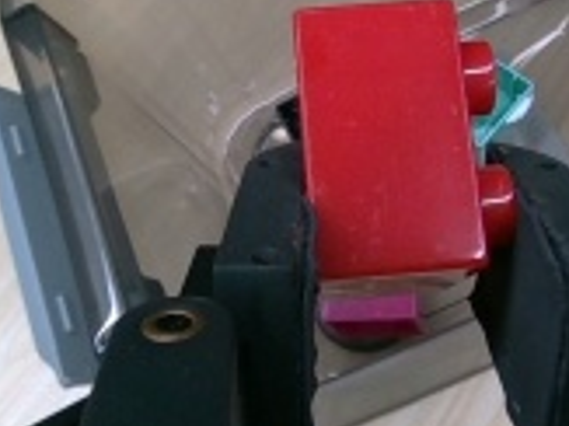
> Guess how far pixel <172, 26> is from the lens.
0.266 m
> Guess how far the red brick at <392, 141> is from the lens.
0.090 m
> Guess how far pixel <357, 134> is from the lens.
0.091 m
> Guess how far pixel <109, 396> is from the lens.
0.063 m
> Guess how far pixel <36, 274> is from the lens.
0.199 m
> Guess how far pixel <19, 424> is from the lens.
0.308 m
